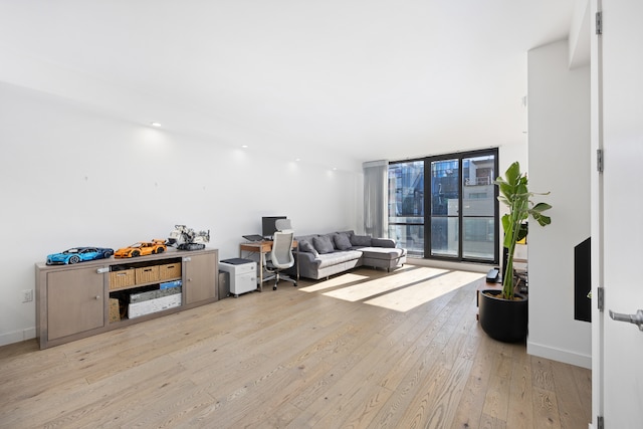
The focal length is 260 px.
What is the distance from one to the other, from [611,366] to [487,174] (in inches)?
229

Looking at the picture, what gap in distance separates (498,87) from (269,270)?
4296mm

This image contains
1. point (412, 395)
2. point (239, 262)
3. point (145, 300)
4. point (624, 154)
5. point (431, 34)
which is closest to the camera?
point (624, 154)

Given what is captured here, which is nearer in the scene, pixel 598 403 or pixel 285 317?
pixel 598 403

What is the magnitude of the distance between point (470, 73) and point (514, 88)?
31.8 inches

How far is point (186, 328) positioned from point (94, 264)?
3.88ft

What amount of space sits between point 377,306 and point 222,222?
2.86 meters

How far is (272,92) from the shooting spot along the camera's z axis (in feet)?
10.8

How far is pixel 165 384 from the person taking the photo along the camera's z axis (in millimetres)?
2002

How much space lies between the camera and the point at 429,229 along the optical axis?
22.1 feet

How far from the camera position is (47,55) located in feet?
8.37

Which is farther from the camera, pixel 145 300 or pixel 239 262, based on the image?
pixel 239 262

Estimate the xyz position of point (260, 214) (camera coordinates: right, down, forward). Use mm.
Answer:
(-1188, 0, 5176)

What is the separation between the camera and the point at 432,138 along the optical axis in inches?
204

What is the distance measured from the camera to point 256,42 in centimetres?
232

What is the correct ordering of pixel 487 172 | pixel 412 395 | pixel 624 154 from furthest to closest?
pixel 487 172 → pixel 412 395 → pixel 624 154

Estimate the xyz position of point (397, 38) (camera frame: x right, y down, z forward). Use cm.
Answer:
(64, -149, 225)

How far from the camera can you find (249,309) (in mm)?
3578

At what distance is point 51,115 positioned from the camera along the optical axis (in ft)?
9.67

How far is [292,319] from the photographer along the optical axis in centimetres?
321

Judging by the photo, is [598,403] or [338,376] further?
[338,376]

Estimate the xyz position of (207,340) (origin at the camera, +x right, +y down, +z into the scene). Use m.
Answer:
(-1.17, 1.28, 2.71)

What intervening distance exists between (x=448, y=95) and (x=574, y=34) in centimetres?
142
